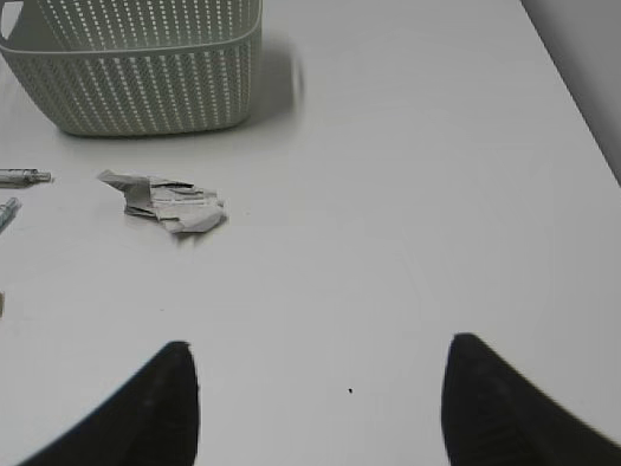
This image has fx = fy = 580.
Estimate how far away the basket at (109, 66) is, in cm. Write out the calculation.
True span ≈ 18.6 cm
Edge pixels: (11, 67), (257, 67)
Span in the image = 257 − 11 = 246 px
Distance from the camera = focal length × true span ÷ span in the image = 580 × 18.6 ÷ 246 = 43.9 cm
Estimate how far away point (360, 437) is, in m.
0.34
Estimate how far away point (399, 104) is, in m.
0.53
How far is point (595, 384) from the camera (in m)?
0.36
